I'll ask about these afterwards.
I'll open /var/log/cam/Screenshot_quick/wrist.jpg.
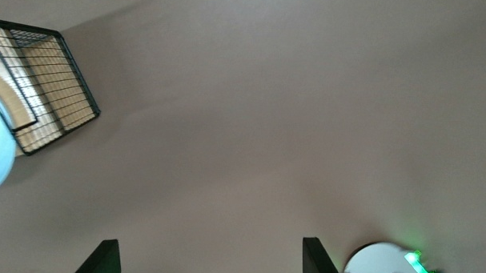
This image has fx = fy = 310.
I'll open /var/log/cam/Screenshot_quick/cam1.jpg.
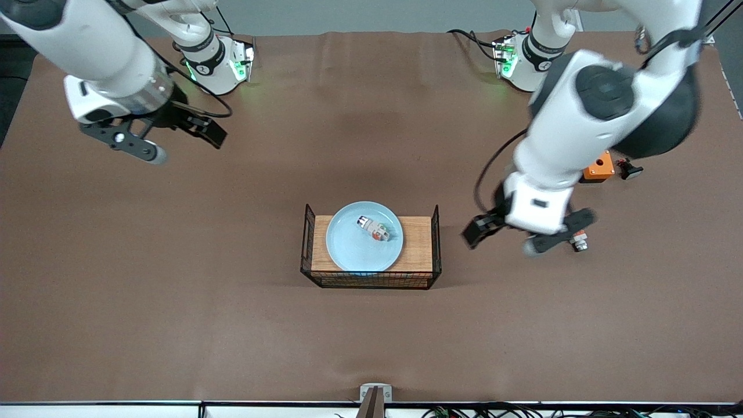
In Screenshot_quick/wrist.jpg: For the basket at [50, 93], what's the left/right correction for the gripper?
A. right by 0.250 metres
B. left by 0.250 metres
B.
